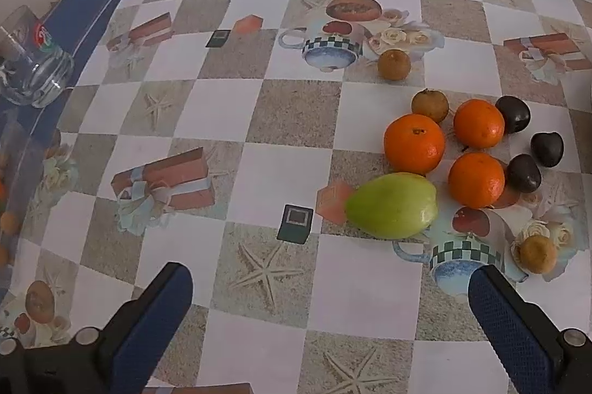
(1) With the gripper camera fixed, should the green mango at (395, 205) be shifted right or left to centre it horizontally?
A. left
B. right
Solution: A.
(2) Is the green mango skinnier than 76 millimeters?
A. No
B. Yes
Solution: B.
(3) The orange at (413, 139) needs to end up where the green mango at (395, 205) is; how far left/right, up/down and forward/back should it go by the camera's axes?
A. left: 15 millimeters / up: 38 millimeters / back: 16 millimeters
B. left: 15 millimeters / down: 38 millimeters / back: 16 millimeters
Solution: B.
